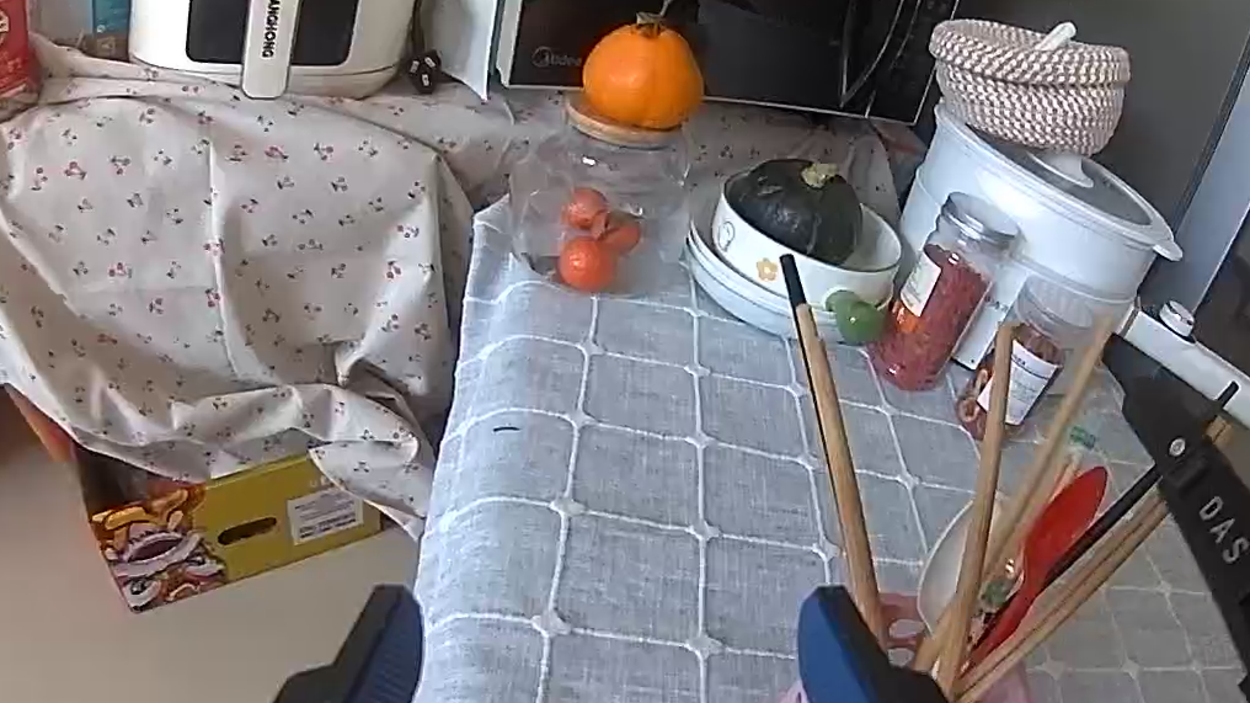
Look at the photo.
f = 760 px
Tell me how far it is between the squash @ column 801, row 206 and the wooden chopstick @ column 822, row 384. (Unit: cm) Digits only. 36.1
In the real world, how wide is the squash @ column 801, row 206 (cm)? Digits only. 10.1
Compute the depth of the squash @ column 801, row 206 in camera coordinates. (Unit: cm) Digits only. 51.7
